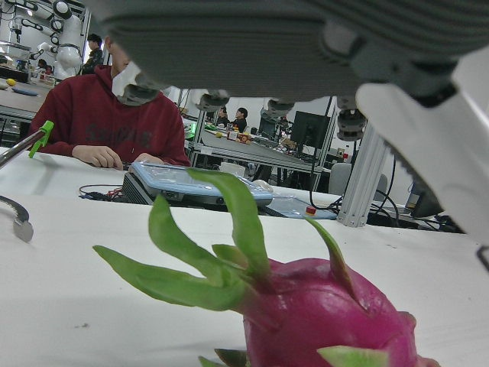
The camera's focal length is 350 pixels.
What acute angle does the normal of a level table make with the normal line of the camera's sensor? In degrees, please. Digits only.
80
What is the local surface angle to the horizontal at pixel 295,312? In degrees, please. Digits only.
61
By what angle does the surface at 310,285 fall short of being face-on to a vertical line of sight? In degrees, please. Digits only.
22
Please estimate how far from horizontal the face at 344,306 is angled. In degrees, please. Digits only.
33
